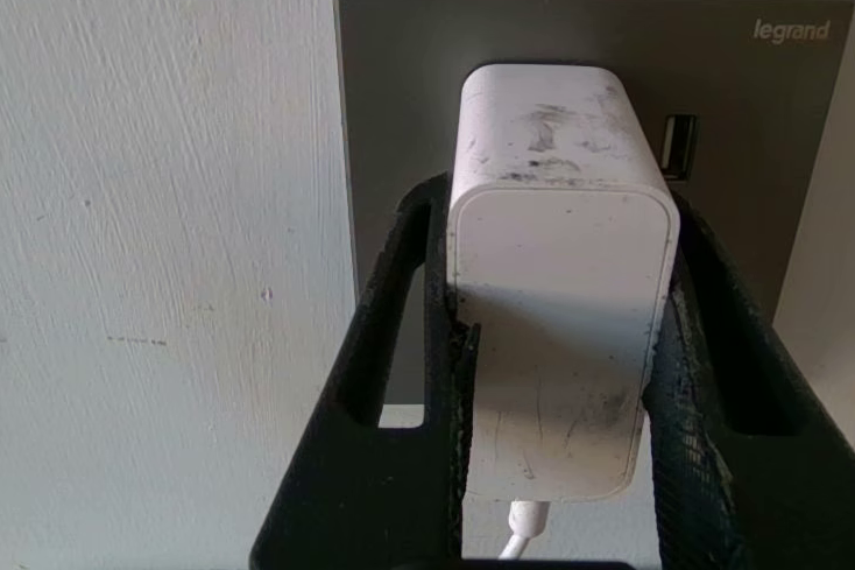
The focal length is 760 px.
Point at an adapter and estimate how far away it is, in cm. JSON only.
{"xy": [559, 272], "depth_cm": 9.8}
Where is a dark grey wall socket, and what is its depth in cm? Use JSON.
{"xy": [746, 108], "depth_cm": 13.1}
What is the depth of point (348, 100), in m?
0.132
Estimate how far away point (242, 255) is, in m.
0.157
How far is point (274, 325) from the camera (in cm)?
16.6
